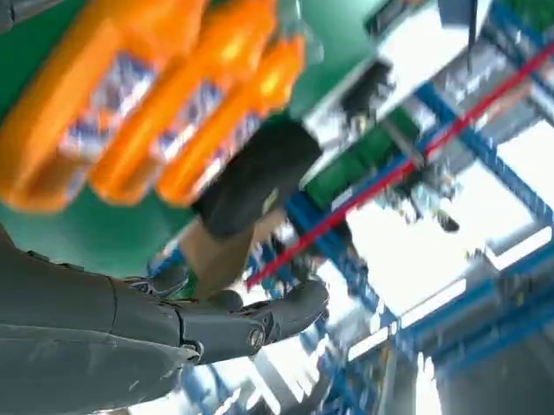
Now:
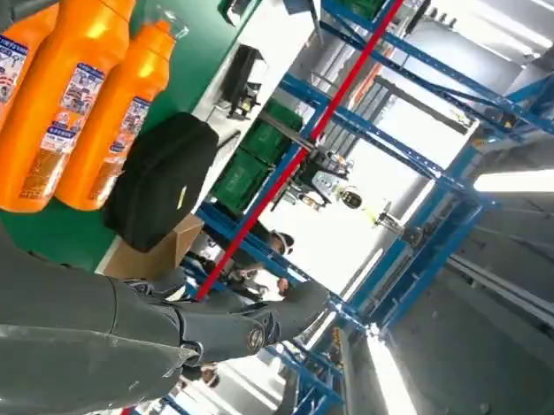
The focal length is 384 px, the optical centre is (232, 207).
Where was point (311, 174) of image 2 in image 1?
[412, 184]
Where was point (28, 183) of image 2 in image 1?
[130, 178]
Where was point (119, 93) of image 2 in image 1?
[233, 106]
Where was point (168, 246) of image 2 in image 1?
[243, 241]
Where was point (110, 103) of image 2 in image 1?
[224, 111]
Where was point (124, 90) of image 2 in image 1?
[240, 104]
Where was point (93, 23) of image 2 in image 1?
[227, 44]
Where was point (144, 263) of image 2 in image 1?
[215, 252]
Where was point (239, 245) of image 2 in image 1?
[314, 239]
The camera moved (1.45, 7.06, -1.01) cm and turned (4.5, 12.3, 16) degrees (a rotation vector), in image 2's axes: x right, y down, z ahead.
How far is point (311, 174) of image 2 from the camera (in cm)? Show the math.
Same point in image 1: (412, 184)
Lens distortion: small
With the camera's turn undone = (412, 184) rotated by (-4.5, -12.3, -16) degrees = (312, 180)
Shift in y = 180 - 174 = 6 px, too small to triangulate
Depth by eye ≈ 387.5 cm
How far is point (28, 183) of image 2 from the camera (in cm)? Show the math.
Same point in image 1: (130, 178)
Lens distortion: small
With the camera's turn undone = (130, 178) rotated by (-4.5, -12.3, -16) degrees = (36, 251)
Shift in y = 251 - 183 = 68 px
Pixels from centre = 251 - 207 = 44 px
Depth = (focal length · move down - pixels from centre · move ahead) / shift = (384 · 7.06 - 44 · (-1.01)) / 68 = (2711.04 - (-44.44)) / 68 = 2755.48 / 68 = 40.5 cm
